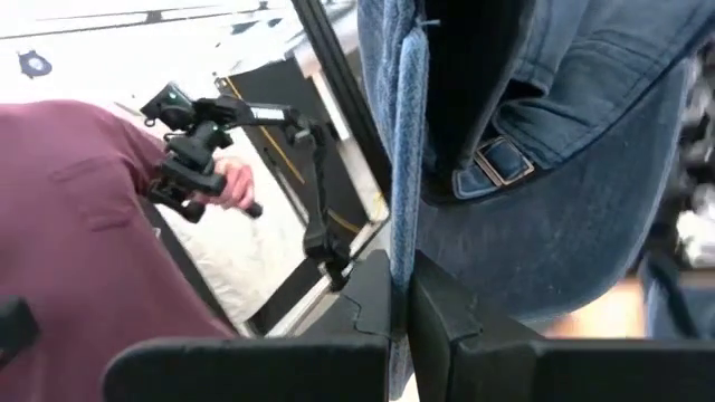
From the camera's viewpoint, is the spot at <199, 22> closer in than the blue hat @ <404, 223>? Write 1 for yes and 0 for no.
0
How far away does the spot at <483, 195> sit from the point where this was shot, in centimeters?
14.8 cm
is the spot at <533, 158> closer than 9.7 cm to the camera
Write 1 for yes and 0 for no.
0
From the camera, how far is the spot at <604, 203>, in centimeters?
15.1 cm
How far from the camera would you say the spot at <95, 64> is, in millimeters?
2148 mm
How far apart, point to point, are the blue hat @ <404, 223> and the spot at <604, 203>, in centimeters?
11.5 cm
